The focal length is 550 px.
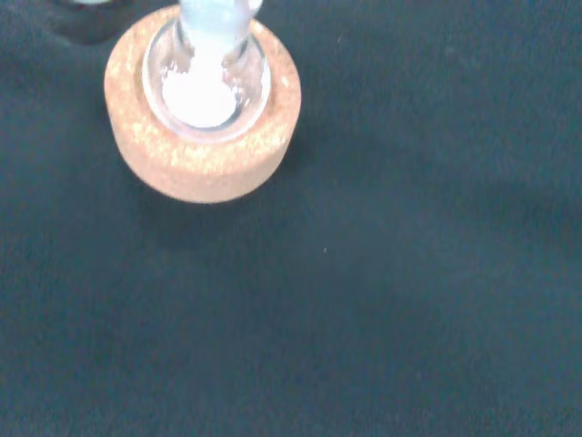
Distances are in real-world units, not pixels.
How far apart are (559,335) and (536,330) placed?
1.1 cm

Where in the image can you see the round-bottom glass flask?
(205, 77)

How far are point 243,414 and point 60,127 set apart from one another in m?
0.142

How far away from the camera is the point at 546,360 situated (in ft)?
0.809

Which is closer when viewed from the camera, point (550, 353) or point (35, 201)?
point (35, 201)

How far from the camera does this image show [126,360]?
0.700ft

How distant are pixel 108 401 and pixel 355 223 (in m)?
0.124

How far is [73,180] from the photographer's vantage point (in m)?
0.233

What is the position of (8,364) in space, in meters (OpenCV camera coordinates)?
(-0.104, 0.053, 0.205)

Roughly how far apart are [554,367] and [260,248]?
0.139m

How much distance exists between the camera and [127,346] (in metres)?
0.215

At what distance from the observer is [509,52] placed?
30.2cm

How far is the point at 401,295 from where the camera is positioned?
0.799 feet

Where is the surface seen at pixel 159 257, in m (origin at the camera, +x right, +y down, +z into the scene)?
(-0.055, 0.016, 0.229)

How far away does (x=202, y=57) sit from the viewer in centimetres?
20.3

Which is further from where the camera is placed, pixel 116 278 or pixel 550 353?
pixel 550 353

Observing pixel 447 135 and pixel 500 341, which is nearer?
pixel 500 341

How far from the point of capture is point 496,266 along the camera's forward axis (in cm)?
25.7
